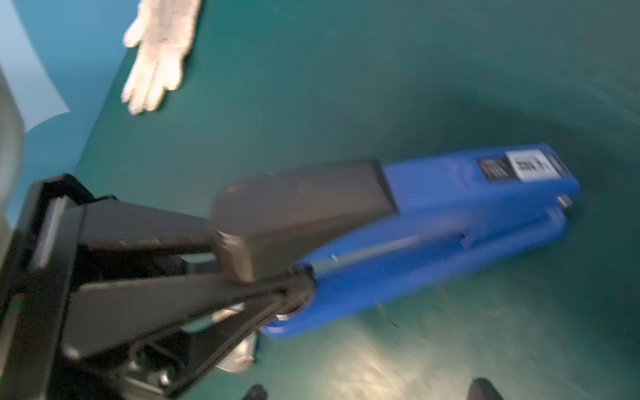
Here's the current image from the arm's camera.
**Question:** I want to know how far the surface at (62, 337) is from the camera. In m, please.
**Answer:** 0.114m

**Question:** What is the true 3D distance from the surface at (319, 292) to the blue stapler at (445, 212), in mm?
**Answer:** 58mm

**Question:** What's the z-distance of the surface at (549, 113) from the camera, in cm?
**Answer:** 17.7cm

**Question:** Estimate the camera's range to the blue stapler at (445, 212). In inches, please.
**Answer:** 5.1in

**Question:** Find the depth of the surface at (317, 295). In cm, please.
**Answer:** 14.6cm

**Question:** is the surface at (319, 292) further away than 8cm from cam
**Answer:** yes

